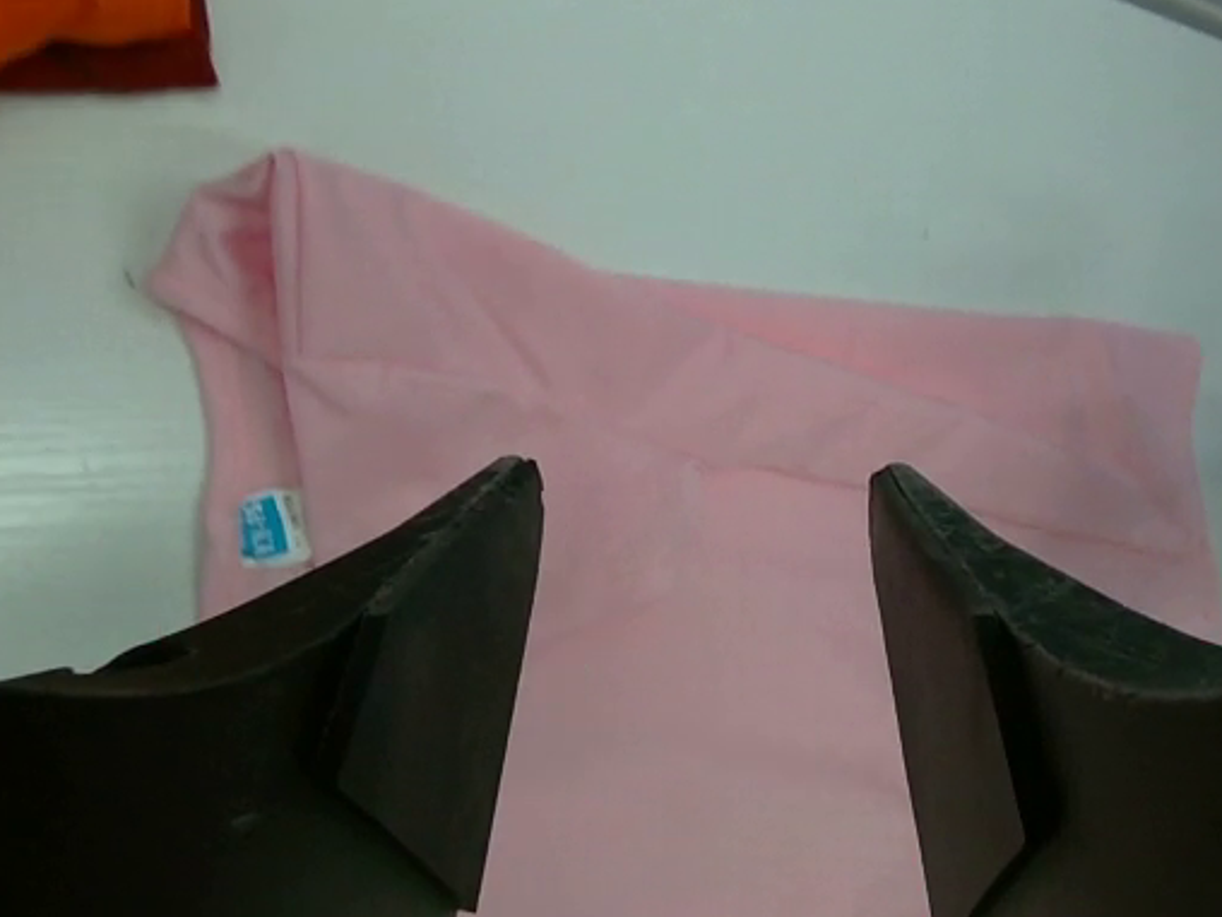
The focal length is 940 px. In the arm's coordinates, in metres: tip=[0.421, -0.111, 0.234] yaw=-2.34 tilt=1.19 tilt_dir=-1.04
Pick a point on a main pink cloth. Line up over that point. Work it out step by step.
Main pink cloth: at (703, 776)
Spot straight below the gripper: (377, 530)
Error right in the image ≈ 0.136 m
Error up in the image ≈ -0.096 m
Image right, in the arm's axes = (cos(yaw), sin(yaw)) = (cos(-2.34), sin(-2.34)) = (-0.696, -0.718)
Image up, in the arm's axes = (-sin(yaw), cos(yaw)) = (0.718, -0.696)
Move = error right * image right + error up * image up = 0.136 * (-0.696, -0.718) + (-0.096) * (0.718, -0.696) = (-0.164, -0.031) m
Target = tip + move = (0.421, -0.111) + (-0.164, -0.031) = (0.257, -0.142) m
Length of the move = sqrt((-0.164)^2 + (-0.031)^2) = 0.167 m
Already lined up (within 0.02 m)? 0.167 >= 0.02, so no
